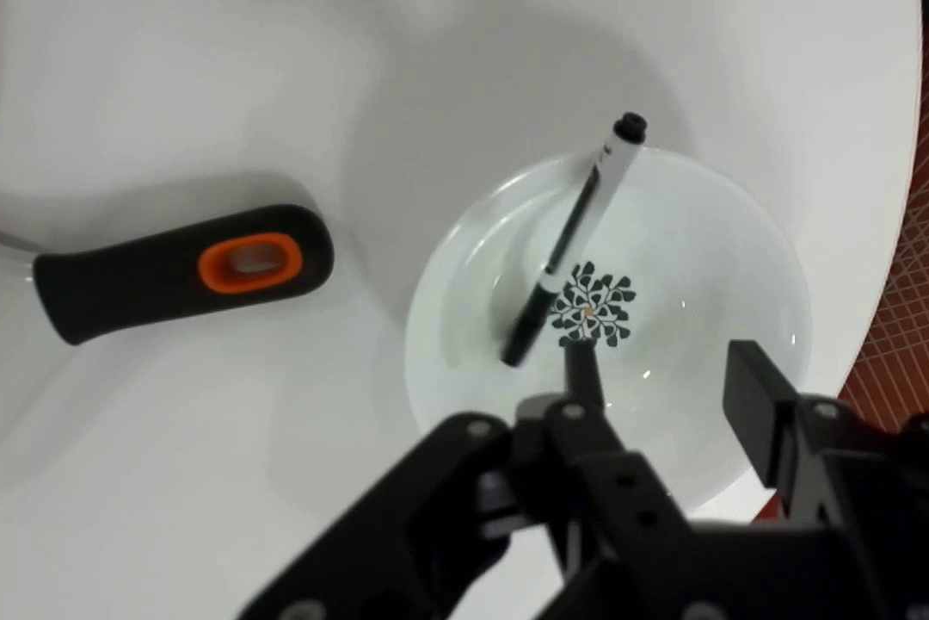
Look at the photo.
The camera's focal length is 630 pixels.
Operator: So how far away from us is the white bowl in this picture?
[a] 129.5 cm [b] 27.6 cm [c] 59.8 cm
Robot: [b] 27.6 cm
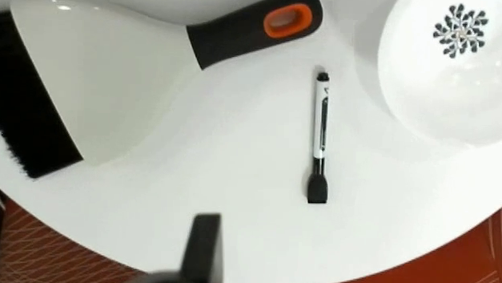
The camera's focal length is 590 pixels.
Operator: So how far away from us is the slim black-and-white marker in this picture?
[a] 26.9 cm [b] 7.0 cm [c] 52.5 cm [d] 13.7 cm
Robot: [c] 52.5 cm
